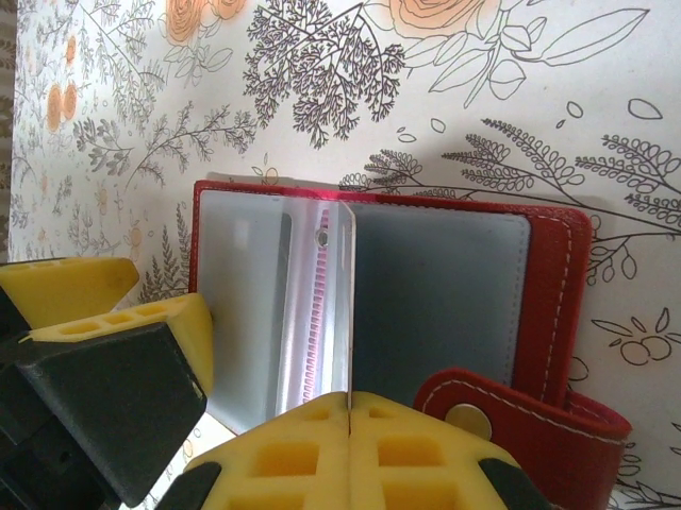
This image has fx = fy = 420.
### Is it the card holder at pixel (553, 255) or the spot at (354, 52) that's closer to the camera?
The card holder at pixel (553, 255).

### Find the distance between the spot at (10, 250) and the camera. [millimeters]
Approx. 456 mm.

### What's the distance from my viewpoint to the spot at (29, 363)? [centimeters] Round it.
Approx. 11 cm.

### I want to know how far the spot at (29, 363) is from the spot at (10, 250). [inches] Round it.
Approx. 18 in.

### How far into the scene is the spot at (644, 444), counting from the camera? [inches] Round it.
Approx. 3 in.

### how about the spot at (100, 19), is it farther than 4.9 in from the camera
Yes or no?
Yes.

